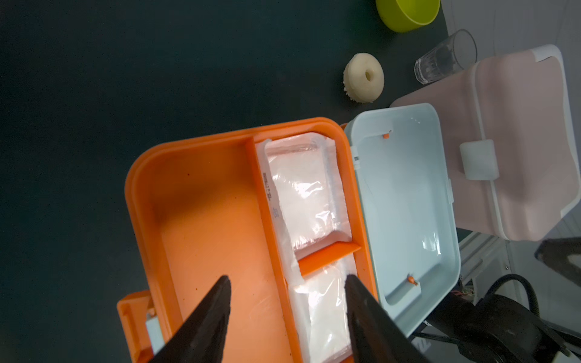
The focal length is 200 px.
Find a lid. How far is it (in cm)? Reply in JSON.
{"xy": [394, 138], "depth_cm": 23.6}
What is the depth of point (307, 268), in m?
0.157
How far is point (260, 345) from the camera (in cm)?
16.4
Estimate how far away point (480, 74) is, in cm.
23.1
